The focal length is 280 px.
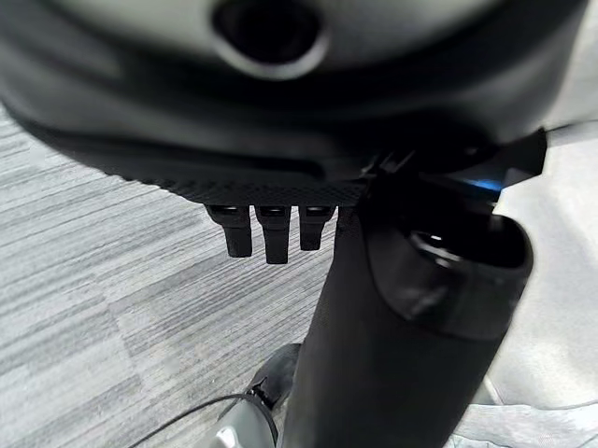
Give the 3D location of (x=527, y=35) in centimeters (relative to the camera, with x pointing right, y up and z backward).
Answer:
(3.4, 3.2, -4.4)

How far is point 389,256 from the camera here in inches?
2.70

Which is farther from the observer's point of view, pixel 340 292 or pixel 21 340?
pixel 21 340

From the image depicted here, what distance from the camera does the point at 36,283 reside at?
0.514m

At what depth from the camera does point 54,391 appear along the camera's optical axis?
0.480 meters

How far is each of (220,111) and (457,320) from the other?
6.6 centimetres

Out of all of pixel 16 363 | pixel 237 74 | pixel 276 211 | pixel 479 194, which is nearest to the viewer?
pixel 237 74

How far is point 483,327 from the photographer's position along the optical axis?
2.54 inches

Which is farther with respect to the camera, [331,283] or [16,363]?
[16,363]

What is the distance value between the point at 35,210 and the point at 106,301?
0.226 meters

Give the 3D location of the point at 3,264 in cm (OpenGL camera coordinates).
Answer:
(-56.3, -5.4, -50.7)

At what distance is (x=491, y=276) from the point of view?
6.3cm

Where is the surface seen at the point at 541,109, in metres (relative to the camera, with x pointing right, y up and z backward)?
(0.046, 0.025, -0.057)

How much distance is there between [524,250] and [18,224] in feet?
2.503

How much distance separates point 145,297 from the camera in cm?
55.4

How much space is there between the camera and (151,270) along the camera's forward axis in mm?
566

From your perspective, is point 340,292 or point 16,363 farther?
point 16,363

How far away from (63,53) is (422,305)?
0.080 m

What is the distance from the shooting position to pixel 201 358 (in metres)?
0.543

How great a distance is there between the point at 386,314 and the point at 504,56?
5.5 cm

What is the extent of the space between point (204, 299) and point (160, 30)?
59.0 centimetres

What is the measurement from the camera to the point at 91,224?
1.835 feet

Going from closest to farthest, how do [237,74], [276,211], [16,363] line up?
[237,74] < [276,211] < [16,363]
